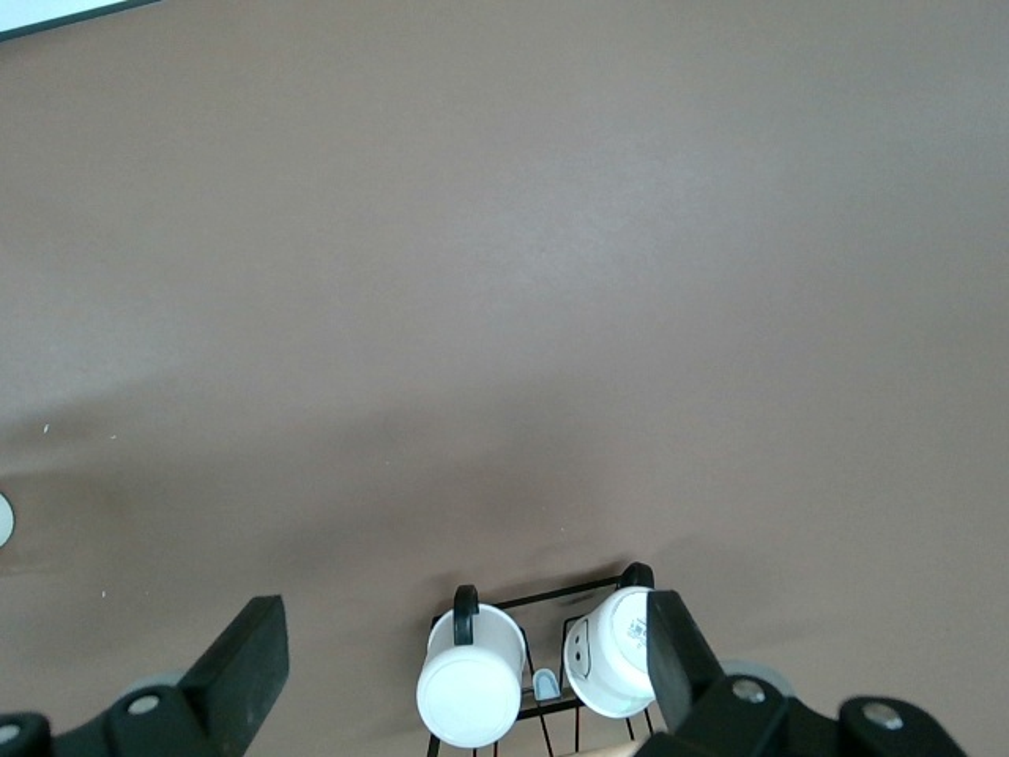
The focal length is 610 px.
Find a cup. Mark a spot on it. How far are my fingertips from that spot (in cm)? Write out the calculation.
Where the fingertips would meet: pixel (468, 603), depth: about 16.4 cm
Cup: pixel (470, 677), depth: about 47.8 cm
Ahead = object depth - fingertip depth = 47.8 - 16.4 = 31.4 cm
Right of the fingertips: about -1.9 cm
Down from the fingertips: about 17.3 cm
Distance = sqrt(ahead^2 + right^2 + down^2) = sqrt(31.4^2 + (-1.9)^2 + 17.3^2) = 35.9 cm
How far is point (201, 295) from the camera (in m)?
0.579
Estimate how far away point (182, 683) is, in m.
0.114
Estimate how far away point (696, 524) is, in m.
0.603
